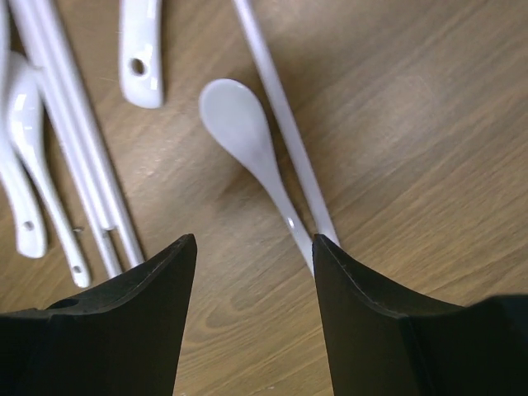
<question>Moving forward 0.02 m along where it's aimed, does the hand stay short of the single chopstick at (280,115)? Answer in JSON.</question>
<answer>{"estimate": true}</answer>
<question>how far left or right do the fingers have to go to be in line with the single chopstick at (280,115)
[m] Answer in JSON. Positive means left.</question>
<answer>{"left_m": -0.013}</answer>
